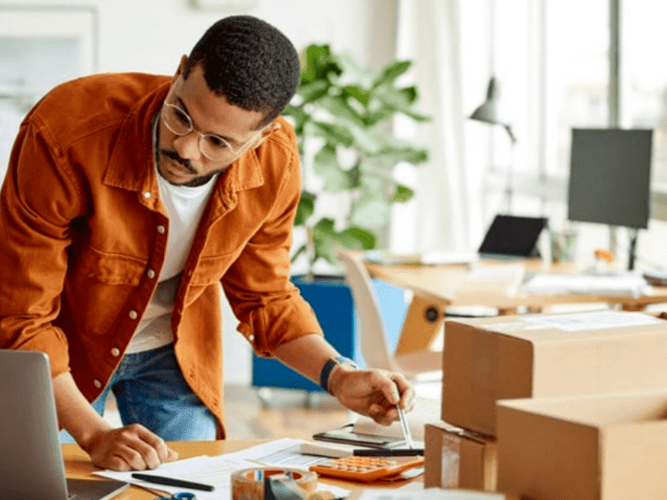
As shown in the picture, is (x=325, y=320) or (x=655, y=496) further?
(x=325, y=320)

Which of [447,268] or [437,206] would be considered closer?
[447,268]

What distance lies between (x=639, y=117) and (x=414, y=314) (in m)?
1.12

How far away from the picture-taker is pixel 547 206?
6.33 m

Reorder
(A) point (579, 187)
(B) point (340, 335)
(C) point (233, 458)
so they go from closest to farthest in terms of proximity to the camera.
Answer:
(C) point (233, 458)
(A) point (579, 187)
(B) point (340, 335)

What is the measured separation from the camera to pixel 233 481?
1765 mm

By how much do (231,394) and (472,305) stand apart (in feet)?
9.31

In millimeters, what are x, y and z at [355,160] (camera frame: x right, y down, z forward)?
(111, -453, 7086)

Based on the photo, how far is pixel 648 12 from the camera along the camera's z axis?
207 inches

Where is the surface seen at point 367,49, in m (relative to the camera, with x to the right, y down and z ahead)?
(0.17, -1.02, 7.13)

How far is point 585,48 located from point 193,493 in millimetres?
4314

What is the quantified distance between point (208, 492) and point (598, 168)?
118 inches

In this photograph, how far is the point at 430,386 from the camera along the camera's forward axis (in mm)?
4228

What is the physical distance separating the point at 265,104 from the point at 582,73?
13.5ft

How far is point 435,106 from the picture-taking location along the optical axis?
22.4 ft

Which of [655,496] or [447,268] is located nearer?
[655,496]

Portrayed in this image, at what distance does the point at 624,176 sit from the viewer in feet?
14.8

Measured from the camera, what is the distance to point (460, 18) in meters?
6.65

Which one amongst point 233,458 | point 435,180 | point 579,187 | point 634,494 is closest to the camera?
point 634,494

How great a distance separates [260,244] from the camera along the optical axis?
2.40m

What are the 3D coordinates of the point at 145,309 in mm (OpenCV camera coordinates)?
(-312, 99, 2313)

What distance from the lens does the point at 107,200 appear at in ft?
7.15

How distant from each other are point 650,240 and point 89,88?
11.4ft
